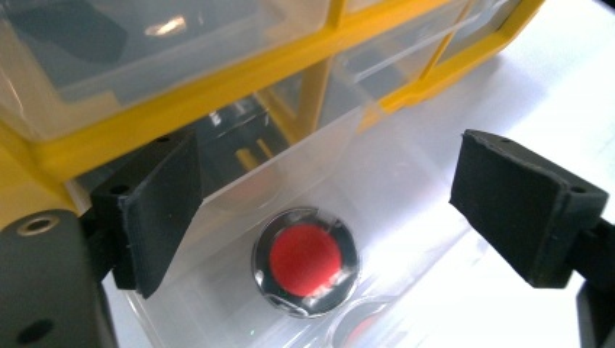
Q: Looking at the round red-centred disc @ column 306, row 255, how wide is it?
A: Somewhere near 4.0 cm.
